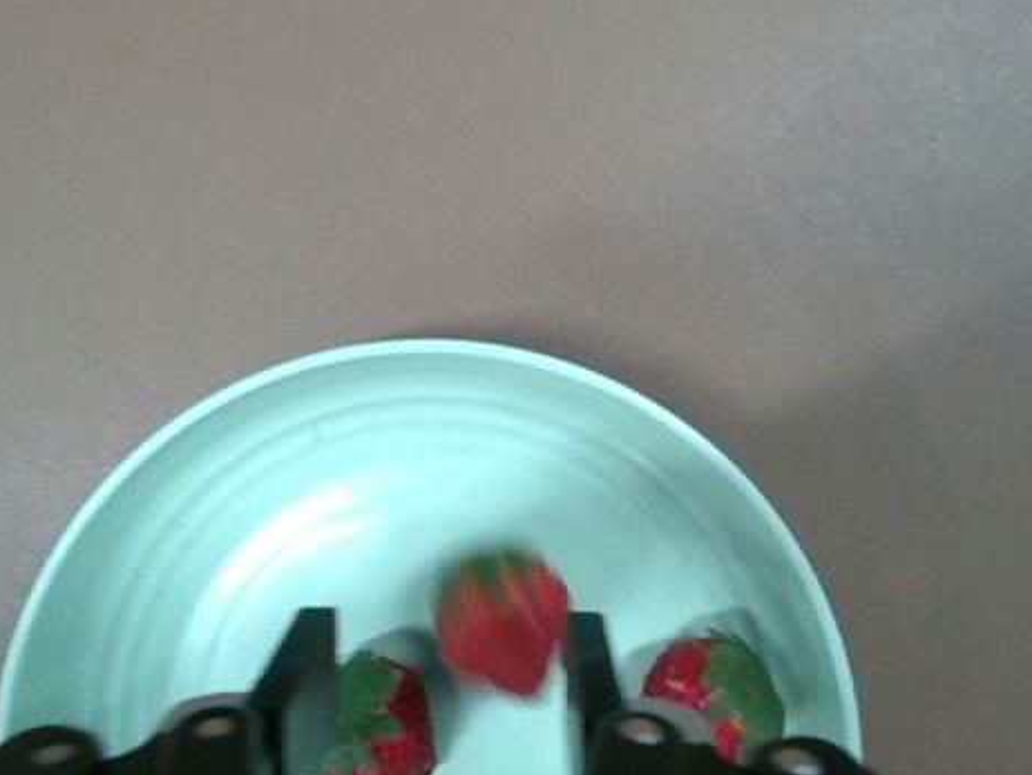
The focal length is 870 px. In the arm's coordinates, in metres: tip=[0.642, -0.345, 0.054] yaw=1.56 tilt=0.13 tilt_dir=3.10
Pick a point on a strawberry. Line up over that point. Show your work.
Strawberry: pixel (385, 753)
Going straight down, the gripper lands at: (458, 638)
Offset right in the image ≈ -0.016 m
Offset up in the image ≈ -0.023 m
Image right, in the arm's axes = (cos(yaw), sin(yaw)) = (cos(1.56), sin(1.56)) = (0.011, 1.000)
Image up, in the arm's axes = (-sin(yaw), cos(yaw)) = (-1.000, 0.011)
Move = offset right × image right + offset up × image up = -0.016 × (0.011, 1.000) + (-0.023) × (-1.000, 0.011) = (0.023, -0.016) m
Goal = tip + move = (0.642, -0.345) + (0.023, -0.016) = (0.665, -0.361) m
Length of the move = √(0.023² + (-0.016)²) = 0.028 m
Lined up already (within 0.02 m)? 0.028 ≥ 0.02, so no
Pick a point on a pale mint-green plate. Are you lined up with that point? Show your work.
Pale mint-green plate: pixel (340, 474)
Going straight down, the gripper lands at: (458, 638)
Offset right in the image ≈ -0.029 m
Offset up in the image ≈ 0.037 m
Image right, in the arm's axes = (cos(yaw), sin(yaw)) = (cos(1.56), sin(1.56)) = (0.011, 1.000)
Image up, in the arm's axes = (-sin(yaw), cos(yaw)) = (-1.000, 0.011)
Move = offset right × image right + offset up × image up = -0.029 × (0.011, 1.000) + 0.037 × (-1.000, 0.011) = (-0.037, -0.029) m
Goal = tip + move = (0.642, -0.345) + (-0.037, -0.029) = (0.605, -0.374) m
Length of the move = √((-0.037)² + (-0.029)²) = 0.047 m
Lined up (within 0.02 m)? 0.047 ≥ 0.02, so no
